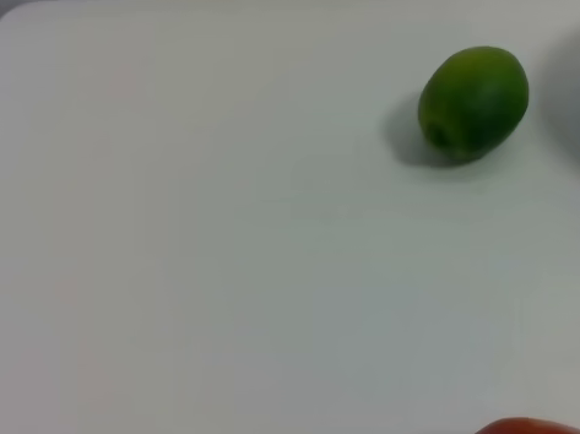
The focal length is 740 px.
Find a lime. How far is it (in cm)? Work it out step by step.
Location: (473, 97)
Opposite edges: (431, 144), (516, 59)
Size in the image = √((516 − 431)² + (144 − 59)²) = 120 px
True size ≈ 7.4 cm
Distance from the camera = focal length × true size ÷ size in the image = 740 × 7.4 ÷ 120 = 45.6 cm
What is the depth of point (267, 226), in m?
0.448
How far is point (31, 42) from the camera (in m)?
0.582
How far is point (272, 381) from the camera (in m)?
0.378
